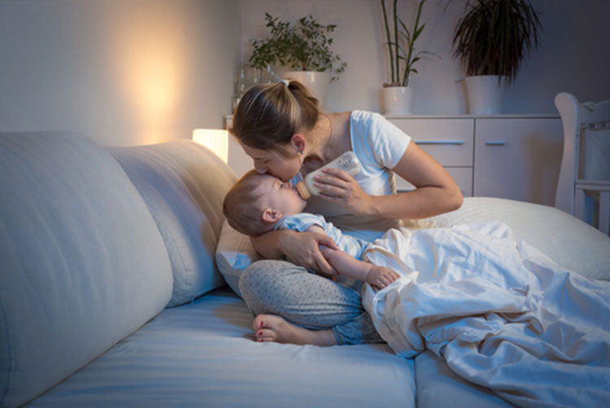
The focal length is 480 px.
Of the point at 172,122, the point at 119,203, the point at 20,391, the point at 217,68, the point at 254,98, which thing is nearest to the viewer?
the point at 20,391

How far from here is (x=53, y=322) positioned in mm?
763

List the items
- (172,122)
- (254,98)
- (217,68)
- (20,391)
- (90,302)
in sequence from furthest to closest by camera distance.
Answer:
(217,68)
(172,122)
(254,98)
(90,302)
(20,391)

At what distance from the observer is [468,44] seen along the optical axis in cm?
320

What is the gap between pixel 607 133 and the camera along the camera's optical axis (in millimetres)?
2482

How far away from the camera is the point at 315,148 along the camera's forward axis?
142 cm

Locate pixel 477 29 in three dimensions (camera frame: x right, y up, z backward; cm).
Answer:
(112, 113, -314)

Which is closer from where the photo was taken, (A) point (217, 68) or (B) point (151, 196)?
(B) point (151, 196)

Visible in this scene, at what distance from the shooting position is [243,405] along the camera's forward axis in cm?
74

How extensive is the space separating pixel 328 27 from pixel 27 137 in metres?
2.81

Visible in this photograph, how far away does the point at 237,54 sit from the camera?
361 centimetres

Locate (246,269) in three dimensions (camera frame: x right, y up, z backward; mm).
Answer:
(-137, -156, -1145)

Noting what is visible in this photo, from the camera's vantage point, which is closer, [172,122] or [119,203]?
[119,203]

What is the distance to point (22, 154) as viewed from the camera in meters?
0.90

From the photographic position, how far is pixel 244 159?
10.4ft

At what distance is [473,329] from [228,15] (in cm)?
306

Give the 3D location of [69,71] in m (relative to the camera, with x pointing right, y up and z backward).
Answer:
(-0.74, 0.42, -1.52)

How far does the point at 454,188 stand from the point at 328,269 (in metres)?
0.49

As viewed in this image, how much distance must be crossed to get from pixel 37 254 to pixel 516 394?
0.77 meters

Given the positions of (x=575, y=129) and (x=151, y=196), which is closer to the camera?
(x=151, y=196)

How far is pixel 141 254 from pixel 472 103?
2.76 meters

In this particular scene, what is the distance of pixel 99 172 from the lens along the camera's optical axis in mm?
1057

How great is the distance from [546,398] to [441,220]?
995 mm
